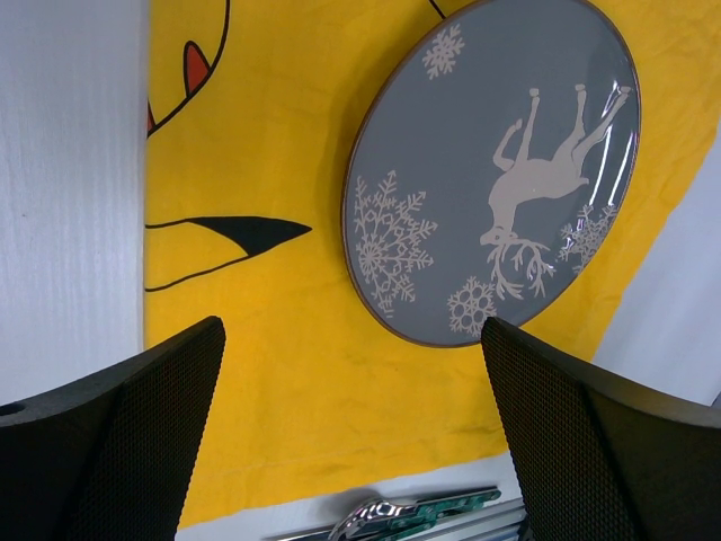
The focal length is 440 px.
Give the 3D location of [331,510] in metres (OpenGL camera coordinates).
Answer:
(-0.025, -0.197, -0.365)

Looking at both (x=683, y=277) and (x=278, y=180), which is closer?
(x=278, y=180)

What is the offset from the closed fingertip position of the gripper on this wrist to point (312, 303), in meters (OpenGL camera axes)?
(-0.025, 0.000, -0.111)

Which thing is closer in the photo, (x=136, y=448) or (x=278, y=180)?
(x=136, y=448)

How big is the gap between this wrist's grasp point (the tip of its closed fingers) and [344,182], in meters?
0.094

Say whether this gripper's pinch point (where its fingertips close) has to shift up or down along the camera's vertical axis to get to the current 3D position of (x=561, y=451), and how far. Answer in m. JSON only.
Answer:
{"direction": "down", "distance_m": 0.020}

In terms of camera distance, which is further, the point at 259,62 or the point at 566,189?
the point at 566,189

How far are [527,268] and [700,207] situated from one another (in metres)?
0.201

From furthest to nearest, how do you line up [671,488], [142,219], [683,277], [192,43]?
1. [683,277]
2. [142,219]
3. [192,43]
4. [671,488]

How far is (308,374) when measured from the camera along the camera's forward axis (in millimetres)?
283

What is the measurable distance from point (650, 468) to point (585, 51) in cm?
25.2

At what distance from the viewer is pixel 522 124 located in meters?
0.259

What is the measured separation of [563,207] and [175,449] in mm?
281

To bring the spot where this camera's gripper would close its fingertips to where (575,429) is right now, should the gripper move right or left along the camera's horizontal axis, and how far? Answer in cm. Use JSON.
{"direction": "right", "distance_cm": 4.6}

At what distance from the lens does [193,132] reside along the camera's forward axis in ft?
0.636

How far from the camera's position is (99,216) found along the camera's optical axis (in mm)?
196

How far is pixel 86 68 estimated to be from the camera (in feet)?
0.561

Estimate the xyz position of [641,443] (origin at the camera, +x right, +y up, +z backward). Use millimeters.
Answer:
(43, -26, -68)

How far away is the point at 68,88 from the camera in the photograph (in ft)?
0.564

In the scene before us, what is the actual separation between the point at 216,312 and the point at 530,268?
8.41 inches

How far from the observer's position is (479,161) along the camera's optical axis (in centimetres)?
26.0

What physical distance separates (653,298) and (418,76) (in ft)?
1.150

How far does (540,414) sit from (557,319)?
28.9 cm

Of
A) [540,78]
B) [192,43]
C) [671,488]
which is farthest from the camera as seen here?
[540,78]

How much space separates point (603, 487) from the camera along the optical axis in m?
0.078

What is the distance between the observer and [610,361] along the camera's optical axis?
442 millimetres

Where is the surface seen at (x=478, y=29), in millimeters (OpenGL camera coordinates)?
(57, 119, -215)
